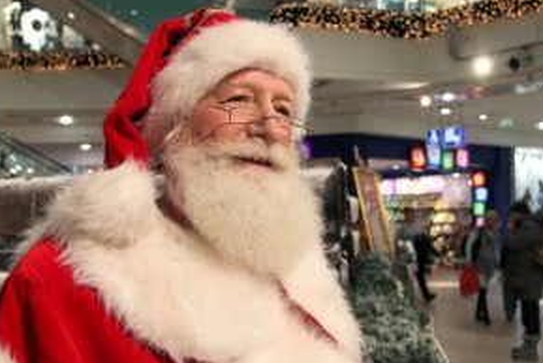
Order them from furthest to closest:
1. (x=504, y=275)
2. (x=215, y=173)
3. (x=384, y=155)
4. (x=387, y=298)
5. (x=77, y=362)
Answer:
(x=384, y=155) > (x=504, y=275) > (x=387, y=298) > (x=215, y=173) > (x=77, y=362)

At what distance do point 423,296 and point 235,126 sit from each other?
1079 cm

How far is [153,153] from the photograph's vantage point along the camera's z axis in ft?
4.80

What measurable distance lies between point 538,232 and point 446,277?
8.56m

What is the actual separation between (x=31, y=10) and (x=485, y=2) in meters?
7.28

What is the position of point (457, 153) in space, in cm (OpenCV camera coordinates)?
(478, -68, 1684)

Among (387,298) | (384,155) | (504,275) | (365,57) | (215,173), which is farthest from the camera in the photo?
(384,155)

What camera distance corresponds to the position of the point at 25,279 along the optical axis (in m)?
1.05

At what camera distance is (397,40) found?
1112 cm

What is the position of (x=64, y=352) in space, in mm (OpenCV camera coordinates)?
(-322, 268, 998)

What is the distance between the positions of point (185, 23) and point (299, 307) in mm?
721

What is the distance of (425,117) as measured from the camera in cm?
1694

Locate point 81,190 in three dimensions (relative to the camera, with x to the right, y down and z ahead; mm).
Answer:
(-340, 20, 1181)

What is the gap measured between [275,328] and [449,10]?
33.9ft

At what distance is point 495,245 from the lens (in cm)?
968

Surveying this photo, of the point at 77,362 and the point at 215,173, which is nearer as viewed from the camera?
the point at 77,362

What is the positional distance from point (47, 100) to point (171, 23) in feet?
34.4

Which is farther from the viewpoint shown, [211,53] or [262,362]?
[211,53]

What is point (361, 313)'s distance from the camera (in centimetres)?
248

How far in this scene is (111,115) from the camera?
135cm

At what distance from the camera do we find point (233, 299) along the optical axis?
46.0 inches

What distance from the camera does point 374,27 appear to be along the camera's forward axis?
10778 millimetres
